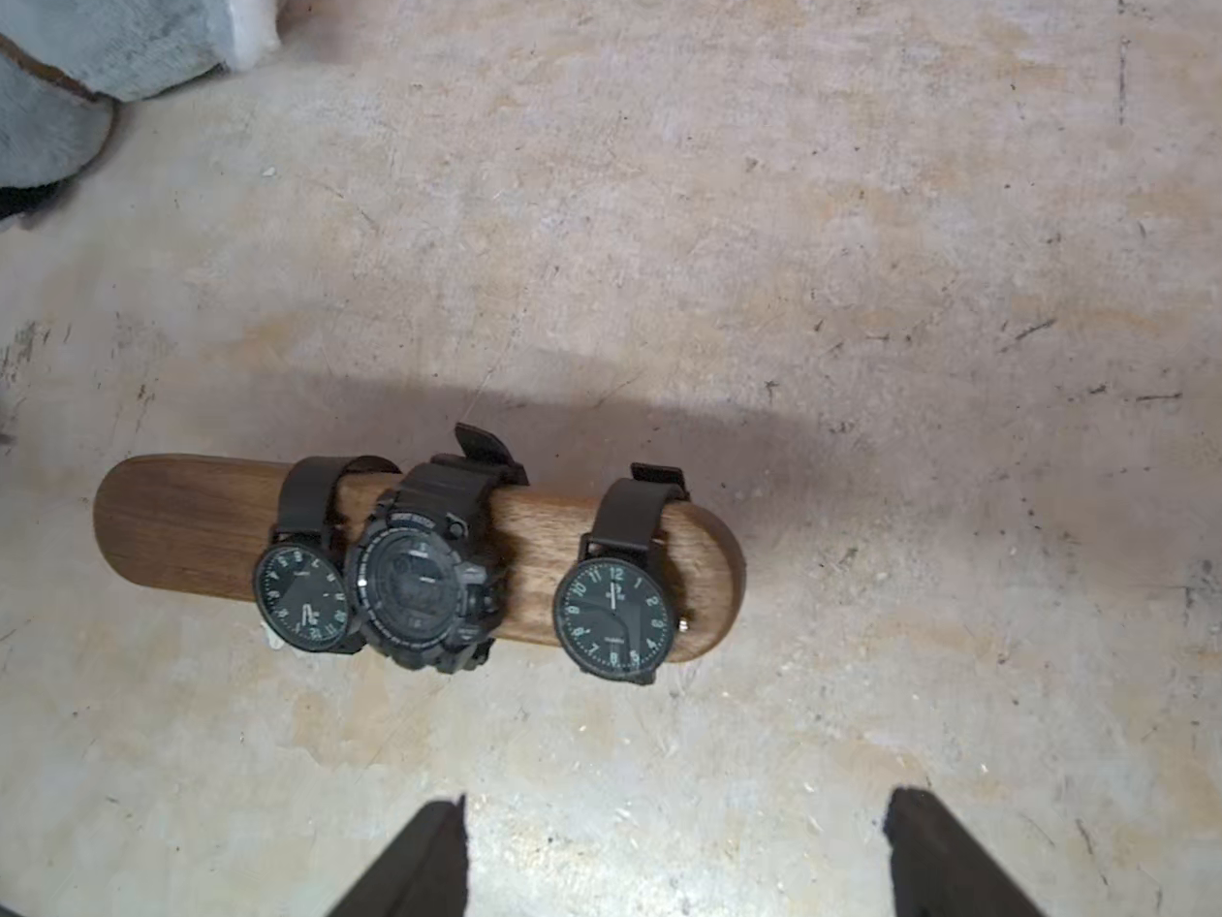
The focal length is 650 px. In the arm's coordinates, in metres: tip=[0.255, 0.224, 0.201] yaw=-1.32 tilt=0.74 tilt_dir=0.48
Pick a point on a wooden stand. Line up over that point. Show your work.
Wooden stand: at (185, 530)
Spot straight below the gripper: (759, 726)
Error right in the picture ≈ -0.210 m
Error up in the picture ≈ 0.067 m
Picture right, in the arm's axes = (cos(yaw), sin(yaw)) = (cos(-1.32), sin(-1.32)) = (0.248, -0.969)
Picture up, in the arm's axes = (-sin(yaw), cos(yaw)) = (0.969, 0.248)
Move = error right * picture right + error up * picture up = -0.210 * (0.248, -0.969) + 0.067 * (0.969, 0.248) = (0.013, 0.220) m
Goal = tip + move = (0.255, 0.224) + (0.013, 0.220) = (0.268, 0.444) m
Length of the move = sqrt(0.013^2 + 0.220^2) = 0.220 m
Lined up before moving (within 0.02 m)? 0.220 >= 0.02, so no
